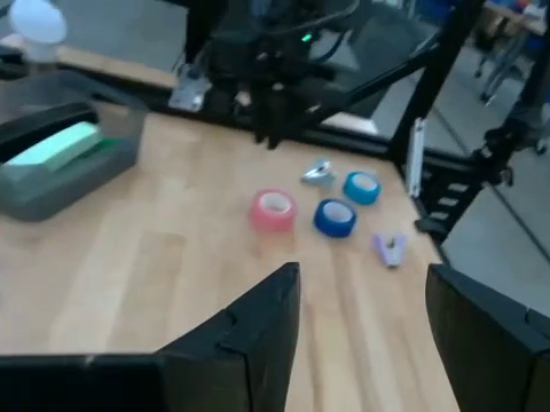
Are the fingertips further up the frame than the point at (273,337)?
yes
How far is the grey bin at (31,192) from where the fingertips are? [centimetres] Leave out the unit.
41.6
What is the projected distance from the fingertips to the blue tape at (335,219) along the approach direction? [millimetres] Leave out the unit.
396
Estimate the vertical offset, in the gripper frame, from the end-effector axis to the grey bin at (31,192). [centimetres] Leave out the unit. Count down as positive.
5.7
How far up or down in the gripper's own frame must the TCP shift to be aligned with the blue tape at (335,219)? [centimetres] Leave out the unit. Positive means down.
13.7
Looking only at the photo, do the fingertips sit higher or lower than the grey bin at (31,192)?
lower
